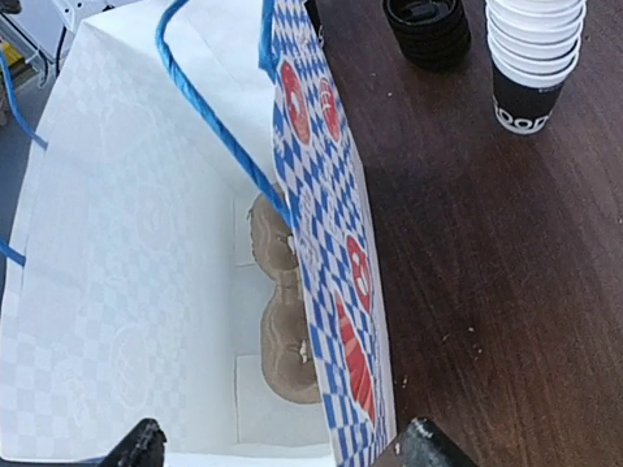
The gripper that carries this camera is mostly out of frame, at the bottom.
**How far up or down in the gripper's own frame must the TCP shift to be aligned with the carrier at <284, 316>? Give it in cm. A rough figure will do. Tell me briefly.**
It's 16 cm down in the gripper's frame.

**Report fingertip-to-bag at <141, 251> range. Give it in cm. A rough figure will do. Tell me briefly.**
Around 23 cm, I'd say.

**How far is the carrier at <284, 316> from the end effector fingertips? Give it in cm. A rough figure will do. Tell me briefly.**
Around 30 cm, I'd say.

